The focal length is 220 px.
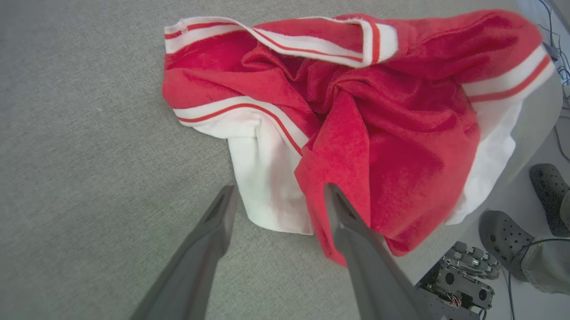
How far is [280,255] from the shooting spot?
189 mm

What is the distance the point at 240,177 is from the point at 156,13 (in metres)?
0.184

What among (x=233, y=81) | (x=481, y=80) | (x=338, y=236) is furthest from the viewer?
(x=233, y=81)

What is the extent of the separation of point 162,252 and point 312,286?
0.128m

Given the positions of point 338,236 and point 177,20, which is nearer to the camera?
point 338,236

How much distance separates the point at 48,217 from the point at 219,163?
0.130 metres

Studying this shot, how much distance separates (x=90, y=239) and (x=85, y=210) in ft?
0.070

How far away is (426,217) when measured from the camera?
0.144 metres

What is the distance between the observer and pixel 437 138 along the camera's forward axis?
0.442 ft

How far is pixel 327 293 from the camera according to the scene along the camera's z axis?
0.641 feet

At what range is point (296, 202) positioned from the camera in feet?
0.608

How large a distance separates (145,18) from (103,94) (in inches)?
3.51

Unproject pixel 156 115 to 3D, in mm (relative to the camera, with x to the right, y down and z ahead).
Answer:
(-106, -32, 183)

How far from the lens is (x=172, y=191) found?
174mm

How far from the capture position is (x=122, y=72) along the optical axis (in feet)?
0.614

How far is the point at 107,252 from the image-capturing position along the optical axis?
0.516 ft

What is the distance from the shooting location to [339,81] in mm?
154

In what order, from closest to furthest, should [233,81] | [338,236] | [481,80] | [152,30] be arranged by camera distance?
[338,236] → [481,80] → [233,81] → [152,30]

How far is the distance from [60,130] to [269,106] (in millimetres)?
168

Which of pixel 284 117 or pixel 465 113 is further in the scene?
pixel 284 117

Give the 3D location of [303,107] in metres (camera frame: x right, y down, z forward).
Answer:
(0.017, -0.039, 0.180)

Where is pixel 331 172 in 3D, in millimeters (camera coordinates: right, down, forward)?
(30, 11, 139)

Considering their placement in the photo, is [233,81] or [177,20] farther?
[177,20]
